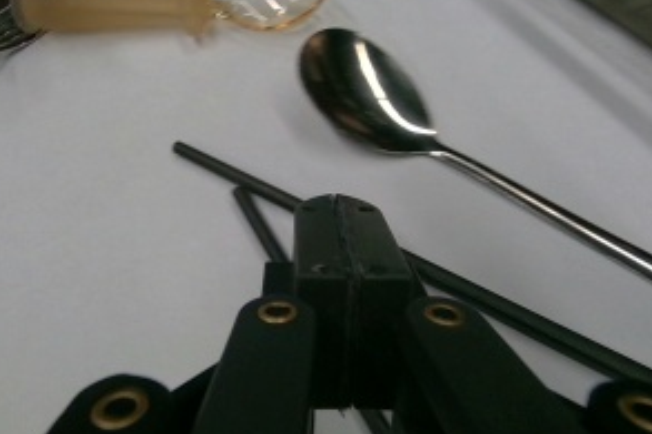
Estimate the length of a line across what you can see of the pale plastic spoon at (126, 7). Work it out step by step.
True span ≈ 12.5 cm
Opposite edges: (12, 12), (323, 0)
Span in pixels = √((323 − 12)² + (12 − 0)²) = 311 px
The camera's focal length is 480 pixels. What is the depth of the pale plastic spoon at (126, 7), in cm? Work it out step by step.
Depth = focal length × true span ÷ span in pixels = 480 × 12.5 ÷ 311 = 19.3 cm
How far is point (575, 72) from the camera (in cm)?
16.3
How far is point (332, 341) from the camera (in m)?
0.074
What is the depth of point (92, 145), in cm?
16.8
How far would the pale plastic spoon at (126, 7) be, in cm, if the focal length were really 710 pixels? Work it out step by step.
Depth = focal length × true span ÷ span in pixels = 710 × 12.5 ÷ 311 = 28.5 cm
